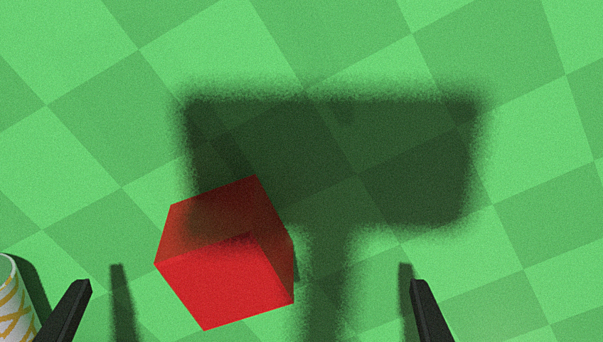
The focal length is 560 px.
### With 3 cm more along my pointing direction, would I still be short of the surface at (x=228, y=168)? Write 1 for yes and 0 for no.
0

### Would you need to slide right to line up with the surface at (x=588, y=129)? Write 1 for yes and 0 for no.
1

### how far is the surface at (x=366, y=304) off the gripper centerline, left or right?
right: 3 cm

### find the forward offset of the surface at (x=588, y=129) from the fingertips along the gripper's pointing direction
2 cm

### how far till the fingertips are even with the surface at (x=366, y=304)
2 cm

### The cube near (x=227, y=254) is how far from the camera?
11 cm

